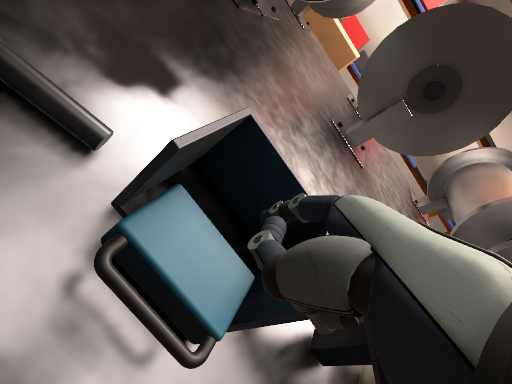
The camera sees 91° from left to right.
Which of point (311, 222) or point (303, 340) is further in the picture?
point (303, 340)

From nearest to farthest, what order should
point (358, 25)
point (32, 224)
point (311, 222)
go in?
1. point (32, 224)
2. point (311, 222)
3. point (358, 25)

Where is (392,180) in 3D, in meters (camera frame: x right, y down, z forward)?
(0.864, -0.073, 1.601)

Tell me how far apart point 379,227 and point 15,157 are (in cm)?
30.2

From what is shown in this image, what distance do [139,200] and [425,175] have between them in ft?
13.164

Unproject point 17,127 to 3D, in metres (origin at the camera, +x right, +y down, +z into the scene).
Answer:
(-0.228, -0.062, 0.242)

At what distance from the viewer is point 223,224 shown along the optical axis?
1.208 feet

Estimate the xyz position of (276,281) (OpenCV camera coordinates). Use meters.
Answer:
(0.008, 0.035, 0.098)

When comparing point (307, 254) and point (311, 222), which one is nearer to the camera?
point (307, 254)

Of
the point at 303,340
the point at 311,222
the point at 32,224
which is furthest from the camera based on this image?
the point at 303,340

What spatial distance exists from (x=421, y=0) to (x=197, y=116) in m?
2.798

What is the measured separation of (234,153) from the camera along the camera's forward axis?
0.349 m

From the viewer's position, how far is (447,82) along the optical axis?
0.961 metres

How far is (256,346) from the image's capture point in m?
0.332

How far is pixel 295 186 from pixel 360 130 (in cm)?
91.9

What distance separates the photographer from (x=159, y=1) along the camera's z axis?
0.520 m

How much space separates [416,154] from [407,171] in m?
2.768

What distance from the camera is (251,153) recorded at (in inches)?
13.31

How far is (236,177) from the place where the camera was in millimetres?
366

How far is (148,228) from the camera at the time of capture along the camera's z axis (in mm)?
238

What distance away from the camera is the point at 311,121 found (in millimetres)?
912

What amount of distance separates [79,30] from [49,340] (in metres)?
0.373

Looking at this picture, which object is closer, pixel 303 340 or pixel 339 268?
pixel 339 268
